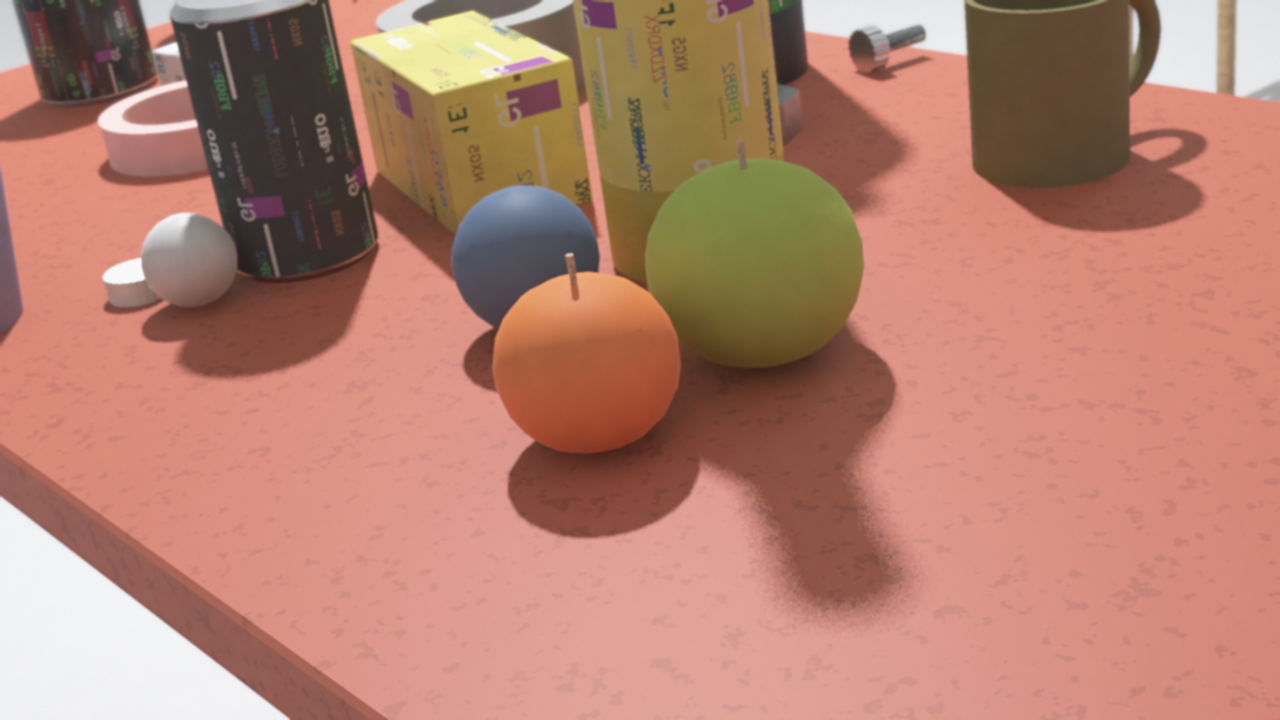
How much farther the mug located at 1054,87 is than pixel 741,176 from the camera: 125 millimeters.
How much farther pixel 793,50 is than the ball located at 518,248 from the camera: 281 millimeters.
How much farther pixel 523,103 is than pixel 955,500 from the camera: 243 millimeters.
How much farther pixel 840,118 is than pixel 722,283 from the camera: 278 millimeters.
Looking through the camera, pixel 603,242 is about 743 millimeters away.
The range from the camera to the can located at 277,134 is 716 millimeters.
